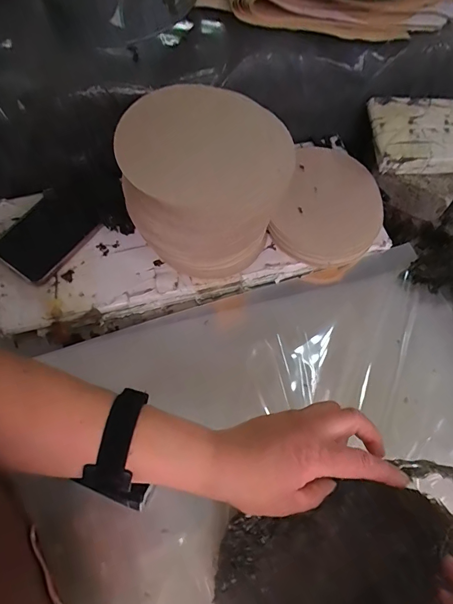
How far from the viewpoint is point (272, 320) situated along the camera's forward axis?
441 mm

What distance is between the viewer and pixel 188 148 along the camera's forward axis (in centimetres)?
43.6

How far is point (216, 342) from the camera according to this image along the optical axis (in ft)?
1.43

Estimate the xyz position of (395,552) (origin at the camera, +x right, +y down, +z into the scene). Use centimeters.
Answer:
(12.7, 18.9, 30.3)

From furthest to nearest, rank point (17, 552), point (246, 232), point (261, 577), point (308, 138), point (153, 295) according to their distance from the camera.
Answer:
point (308, 138)
point (153, 295)
point (246, 232)
point (261, 577)
point (17, 552)

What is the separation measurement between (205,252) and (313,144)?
9.63 inches

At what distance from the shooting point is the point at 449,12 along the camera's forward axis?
1.566ft

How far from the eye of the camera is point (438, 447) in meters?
0.42

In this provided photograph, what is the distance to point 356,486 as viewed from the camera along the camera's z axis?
32.4 cm

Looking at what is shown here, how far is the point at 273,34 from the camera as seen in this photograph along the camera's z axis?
1.441 ft

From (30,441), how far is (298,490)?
0.19 m

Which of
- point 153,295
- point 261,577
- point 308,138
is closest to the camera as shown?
point 261,577

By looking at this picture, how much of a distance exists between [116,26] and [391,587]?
571 mm

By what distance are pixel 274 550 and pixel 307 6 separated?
0.52 meters

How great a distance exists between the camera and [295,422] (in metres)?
0.31

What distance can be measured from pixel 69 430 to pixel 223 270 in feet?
0.77

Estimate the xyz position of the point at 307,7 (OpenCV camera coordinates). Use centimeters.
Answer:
(8.7, -31.3, 42.7)

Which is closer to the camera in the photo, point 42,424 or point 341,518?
point 42,424

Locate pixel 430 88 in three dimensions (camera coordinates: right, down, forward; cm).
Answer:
(26.4, -27.6, 52.1)

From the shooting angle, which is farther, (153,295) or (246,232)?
(153,295)

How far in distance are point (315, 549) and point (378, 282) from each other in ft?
0.97

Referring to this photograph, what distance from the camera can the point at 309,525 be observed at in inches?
12.51

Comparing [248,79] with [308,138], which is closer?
[248,79]
